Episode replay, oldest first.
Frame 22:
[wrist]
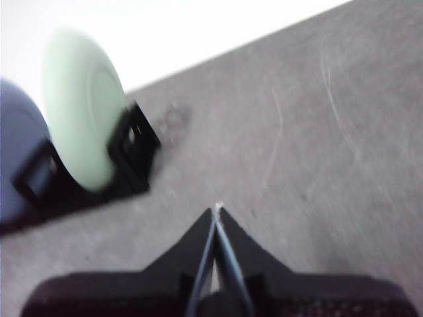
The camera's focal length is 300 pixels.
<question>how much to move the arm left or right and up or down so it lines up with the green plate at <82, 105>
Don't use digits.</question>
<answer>Fourteen centimetres to the left, one centimetre up</answer>
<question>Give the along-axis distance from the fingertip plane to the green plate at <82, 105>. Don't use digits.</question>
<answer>Twenty-one centimetres</answer>
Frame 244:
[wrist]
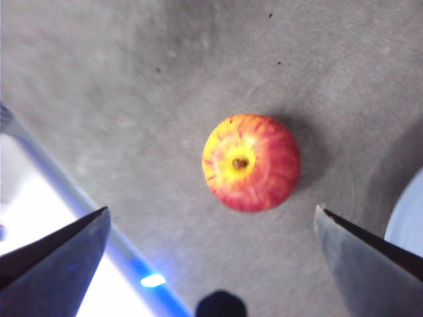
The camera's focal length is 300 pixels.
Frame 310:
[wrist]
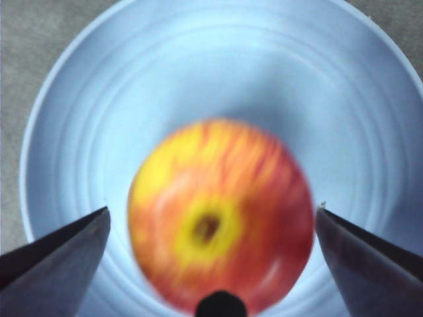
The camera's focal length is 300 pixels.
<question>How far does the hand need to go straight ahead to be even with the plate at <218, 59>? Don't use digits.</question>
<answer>Five centimetres</answer>
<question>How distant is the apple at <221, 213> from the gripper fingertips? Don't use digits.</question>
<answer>Three centimetres</answer>
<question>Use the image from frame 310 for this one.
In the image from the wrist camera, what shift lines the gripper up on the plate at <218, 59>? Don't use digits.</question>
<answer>Zero centimetres to the right, six centimetres up</answer>
